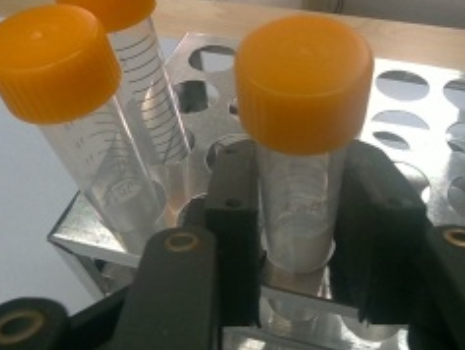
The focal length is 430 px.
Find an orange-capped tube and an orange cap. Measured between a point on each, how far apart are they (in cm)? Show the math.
Orange-capped tube: pixel (303, 58), depth ≈ 5.5 cm
Orange cap: pixel (46, 54), depth ≈ 6.8 cm
Gap across the image ≈ 4.0 cm
Depth gap = 6.8 - 5.5 = 1.3 cm
Straight-line distance = sqrt(gap across the image^2 + depth gap^2) = sqrt(4.0^2 + 1.3^2) = 4.2 cm
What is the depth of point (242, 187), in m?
0.08
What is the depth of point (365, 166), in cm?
8.6
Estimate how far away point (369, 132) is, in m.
0.13
